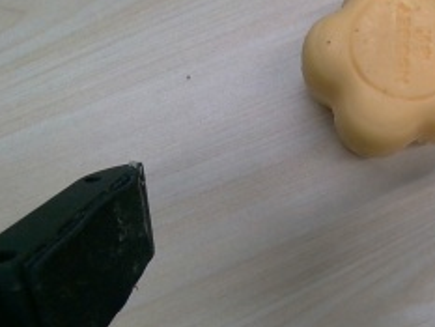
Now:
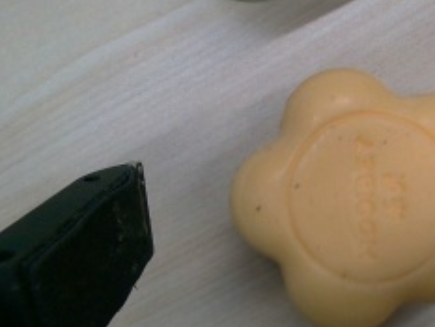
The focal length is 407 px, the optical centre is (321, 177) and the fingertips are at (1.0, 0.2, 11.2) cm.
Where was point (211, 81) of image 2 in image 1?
out of view
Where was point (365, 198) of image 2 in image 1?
[402, 44]
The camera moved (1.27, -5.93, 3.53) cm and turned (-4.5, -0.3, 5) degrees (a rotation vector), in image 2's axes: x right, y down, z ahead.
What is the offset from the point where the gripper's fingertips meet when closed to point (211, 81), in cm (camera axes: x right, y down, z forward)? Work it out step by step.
Same point in image 1: out of view, so can't triangulate
Estimated depth ~ 12.9 cm
Right of the camera = (x - centre x) * depth / focal length = (211 - 321) * 12.9 / 407 = -3.5 cm
Down from the camera = (y - centre y) * depth / focal length = (81 - 177) * 12.9 / 407 = -3.0 cm
Offset = (right, down, depth) - fingertips = (-3.5, -3.0, 12.9) - (1.0, 0.2, 11.2) = (-4.5, -3.2, 1.7) cm
If I closed now, would that point be between the fingertips? no
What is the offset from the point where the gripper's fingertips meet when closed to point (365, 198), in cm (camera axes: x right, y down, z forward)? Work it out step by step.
Same point in image 1: (402, 44)
Lens distortion: small
With the camera's turn undone = (402, 44) rotated by (4.5, 0.3, -5) degrees = (393, 1)
Shift in y = 1 - 198 = -197 px
Pixels from centre = 1 - 177 = -176 px
Depth = (focal length * move down - pixels from centre * move ahead) / shift = (407 * (-5.93) - (-176) * 3.53) / (-197) = (-2413.51 - (-621.28)) / (-197) = -1792.23 / (-197) = 9.1 cm
Right of the camera = (x - centre x) * depth / focal length = (365 - 321) * 9.1 / 407 = 1.0 cm
Down from the camera = (y - centre y) * depth / focal length = (198 - 177) * 9.1 / 407 = 0.5 cm
Offset = (right, down, depth) - fingertips = (1.0, 0.5, 9.1) - (1.0, 0.2, 11.2) = (0.0, 0.3, -2.1) cm
If I closed now, would that point be between the fingertips? yes
